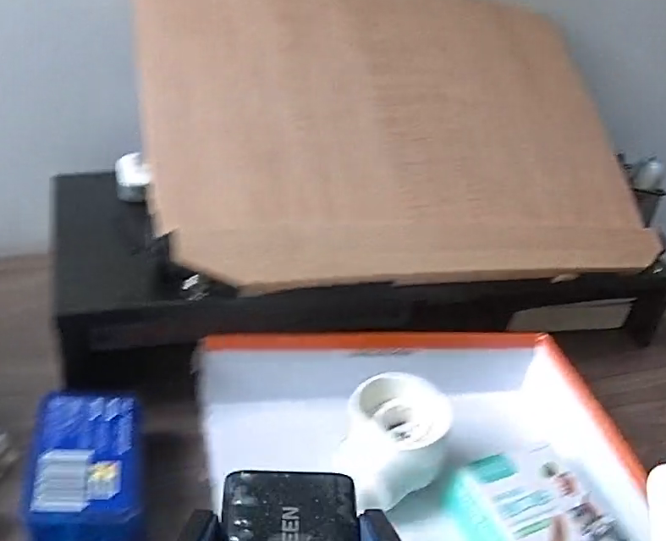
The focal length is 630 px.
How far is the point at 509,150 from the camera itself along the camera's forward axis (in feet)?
1.537

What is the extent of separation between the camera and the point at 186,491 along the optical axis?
0.315m

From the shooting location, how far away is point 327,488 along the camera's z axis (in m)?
0.146

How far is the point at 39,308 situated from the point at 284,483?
0.355 metres

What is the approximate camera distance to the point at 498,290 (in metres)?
0.417

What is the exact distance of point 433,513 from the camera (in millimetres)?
325

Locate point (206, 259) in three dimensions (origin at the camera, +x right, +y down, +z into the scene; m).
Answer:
(-0.066, -0.007, 0.328)

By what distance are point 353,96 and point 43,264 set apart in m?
0.282

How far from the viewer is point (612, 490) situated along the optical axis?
331 mm

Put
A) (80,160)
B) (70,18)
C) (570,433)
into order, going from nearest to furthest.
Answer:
1. (570,433)
2. (70,18)
3. (80,160)

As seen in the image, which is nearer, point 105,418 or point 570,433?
point 105,418

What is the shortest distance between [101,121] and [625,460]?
0.451 meters

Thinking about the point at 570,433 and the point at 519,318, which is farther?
the point at 519,318

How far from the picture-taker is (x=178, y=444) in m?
0.343

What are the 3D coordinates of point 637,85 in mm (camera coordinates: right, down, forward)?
(357, -231, 663)

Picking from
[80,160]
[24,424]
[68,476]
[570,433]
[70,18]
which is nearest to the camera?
[68,476]

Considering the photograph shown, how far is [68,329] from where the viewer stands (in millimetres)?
314

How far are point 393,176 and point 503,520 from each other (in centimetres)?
22.8

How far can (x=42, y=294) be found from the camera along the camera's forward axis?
1.474ft

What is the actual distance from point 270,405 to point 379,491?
106mm

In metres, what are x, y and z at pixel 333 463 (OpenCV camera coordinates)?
(0.001, 0.109, 0.347)

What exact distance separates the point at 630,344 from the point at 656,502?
15.41 inches
